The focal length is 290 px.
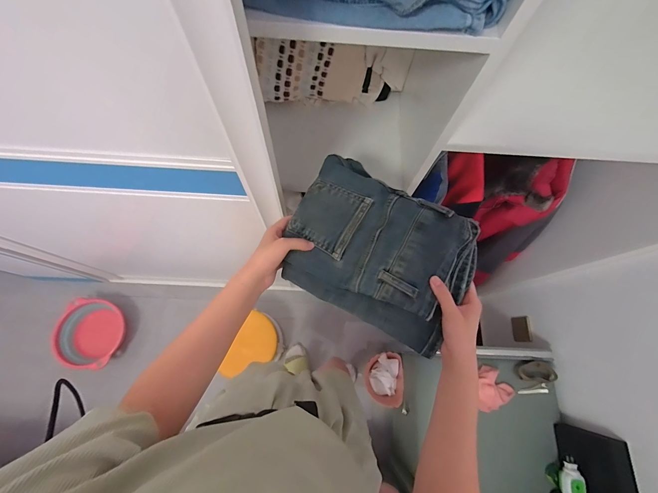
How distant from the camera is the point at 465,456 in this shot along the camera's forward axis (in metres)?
0.34

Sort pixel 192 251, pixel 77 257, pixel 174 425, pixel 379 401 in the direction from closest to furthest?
pixel 174 425 → pixel 379 401 → pixel 77 257 → pixel 192 251

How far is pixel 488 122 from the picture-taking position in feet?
2.35

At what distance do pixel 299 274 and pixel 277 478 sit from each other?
0.818 ft

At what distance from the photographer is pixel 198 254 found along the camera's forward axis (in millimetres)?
1594

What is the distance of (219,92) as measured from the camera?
0.945ft

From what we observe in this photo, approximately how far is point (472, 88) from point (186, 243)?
1503 millimetres

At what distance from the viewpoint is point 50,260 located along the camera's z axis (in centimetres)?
117.9

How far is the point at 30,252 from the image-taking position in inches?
43.32

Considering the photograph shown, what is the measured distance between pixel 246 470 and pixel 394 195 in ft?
1.26

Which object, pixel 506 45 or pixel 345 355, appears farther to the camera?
pixel 345 355

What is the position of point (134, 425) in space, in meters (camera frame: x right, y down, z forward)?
(-0.192, 0.177, 0.290)

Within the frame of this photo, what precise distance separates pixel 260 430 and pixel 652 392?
38.20 inches

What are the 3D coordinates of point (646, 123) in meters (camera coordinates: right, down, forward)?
(0.633, -0.245, 0.584)

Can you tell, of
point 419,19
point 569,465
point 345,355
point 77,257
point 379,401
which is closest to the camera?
point 419,19

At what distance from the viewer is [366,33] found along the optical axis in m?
0.32

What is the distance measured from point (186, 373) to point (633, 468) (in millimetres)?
1059

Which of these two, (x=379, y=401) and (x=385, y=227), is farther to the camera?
(x=379, y=401)

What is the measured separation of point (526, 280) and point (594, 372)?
1.020ft

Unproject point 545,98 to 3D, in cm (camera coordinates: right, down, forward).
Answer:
(48.5, -33.1, 65.8)

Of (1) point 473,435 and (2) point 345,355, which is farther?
(2) point 345,355

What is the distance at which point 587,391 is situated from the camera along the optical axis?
2.857 feet

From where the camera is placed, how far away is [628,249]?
2.268 feet
